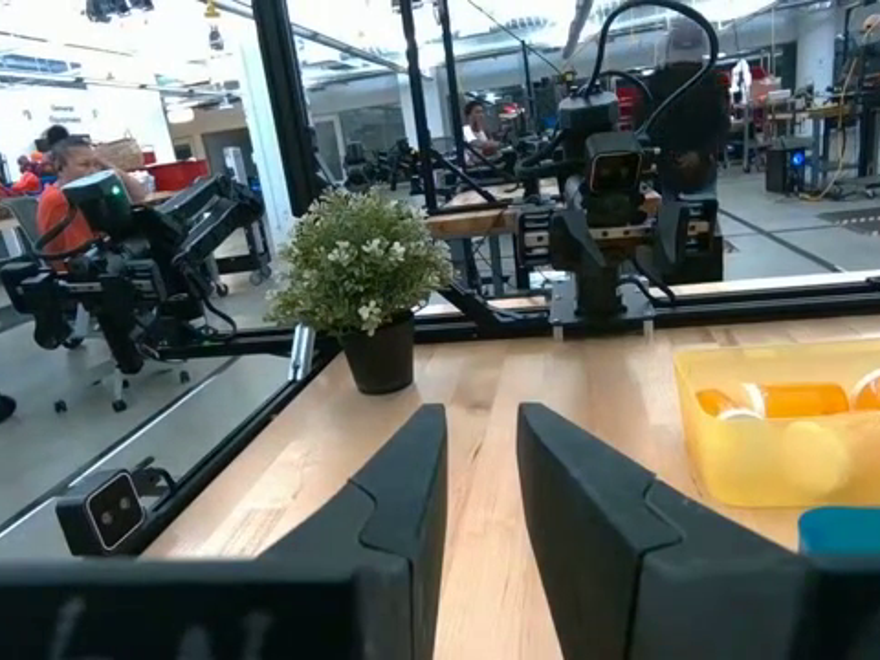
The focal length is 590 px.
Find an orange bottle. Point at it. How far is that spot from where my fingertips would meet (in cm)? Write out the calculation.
Where the fingertips would meet: pixel (495, 431), depth ≈ 10.9 cm
Orange bottle: pixel (791, 400), depth ≈ 44.2 cm
Forward = object depth − fingertip depth = 44.2 − 10.9 = 33.3 cm
Right of the fingertips ≈ 25.6 cm
Down from the fingertips ≈ 3.4 cm
Distance = √(forward² + right² + down²) = √(33.3² + 25.6² + 3.4²) = 42.1 cm
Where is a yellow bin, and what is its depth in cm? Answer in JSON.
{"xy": [875, 459], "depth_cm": 35.9}
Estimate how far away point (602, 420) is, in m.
0.524
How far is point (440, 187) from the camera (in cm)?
311.9
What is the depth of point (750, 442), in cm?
37.3
